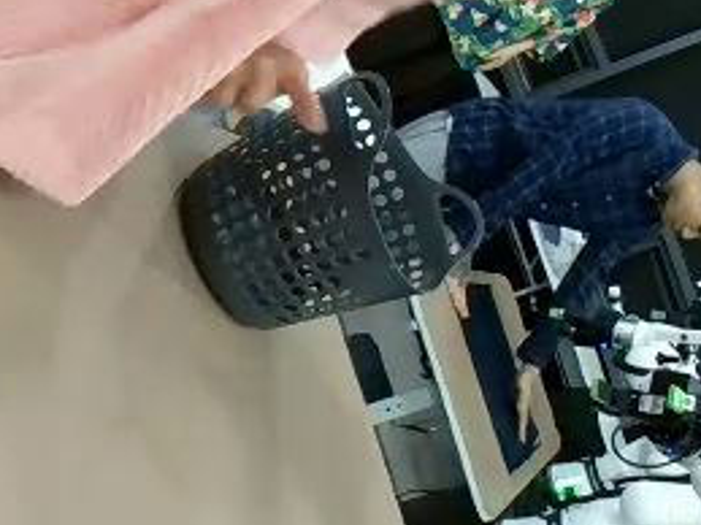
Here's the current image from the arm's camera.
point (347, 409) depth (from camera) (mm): 1211
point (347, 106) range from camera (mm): 903
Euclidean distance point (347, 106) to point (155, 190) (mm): 208
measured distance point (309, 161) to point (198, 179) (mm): 142
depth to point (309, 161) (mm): 908
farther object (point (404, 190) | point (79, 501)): point (404, 190)
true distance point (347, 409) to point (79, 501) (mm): 572
